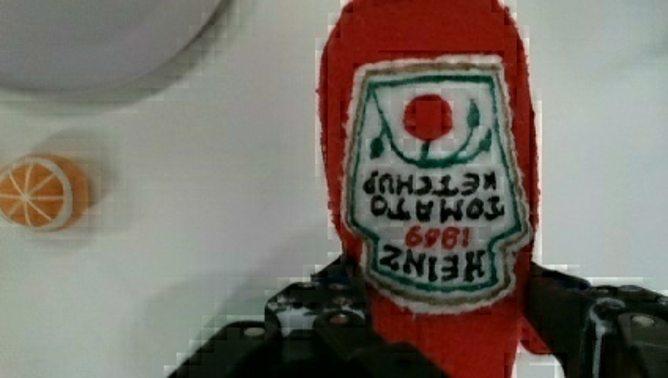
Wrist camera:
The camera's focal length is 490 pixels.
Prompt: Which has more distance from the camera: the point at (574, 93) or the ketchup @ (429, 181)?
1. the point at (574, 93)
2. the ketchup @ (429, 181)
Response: 1.

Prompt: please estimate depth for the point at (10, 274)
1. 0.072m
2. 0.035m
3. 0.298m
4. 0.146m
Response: 3.

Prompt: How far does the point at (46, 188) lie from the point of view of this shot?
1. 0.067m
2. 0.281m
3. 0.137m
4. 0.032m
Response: 2.

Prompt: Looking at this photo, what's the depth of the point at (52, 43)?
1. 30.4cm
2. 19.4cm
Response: 1.

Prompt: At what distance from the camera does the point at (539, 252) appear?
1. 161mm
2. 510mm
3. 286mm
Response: 3.

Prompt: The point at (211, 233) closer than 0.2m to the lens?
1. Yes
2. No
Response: 2.

